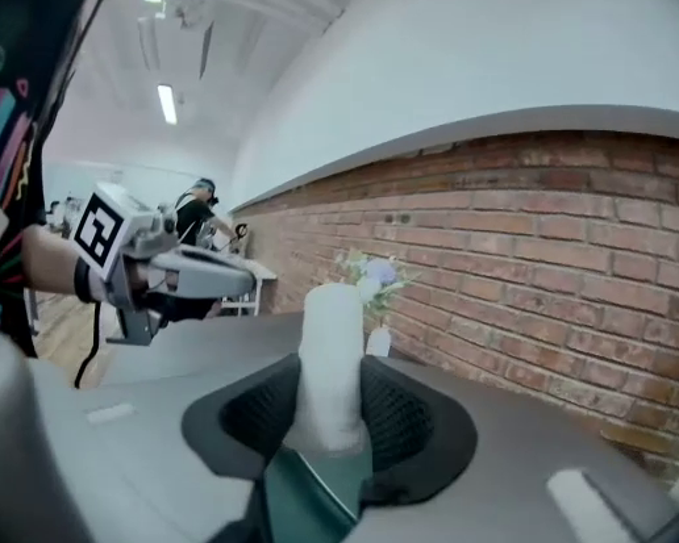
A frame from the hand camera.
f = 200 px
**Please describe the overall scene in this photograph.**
A gripper with black jaws holds a white, rounded cylindrical object above a grey surface beside a red brick wall. On the left, a person's arm is next to a grey device bearing a black-and-white square marker. Another person in dark clothing stands further back in the bright room.

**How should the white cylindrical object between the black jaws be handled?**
It should be held upright with a gentle, even grip so that it is neither squeezed out of shape nor dropped.

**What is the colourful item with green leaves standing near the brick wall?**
A bunch of flowers

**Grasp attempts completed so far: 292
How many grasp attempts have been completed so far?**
A total of 292 grasp attempts have been completed so far.

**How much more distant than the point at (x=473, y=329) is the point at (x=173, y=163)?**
Roughly 2.580 metres.

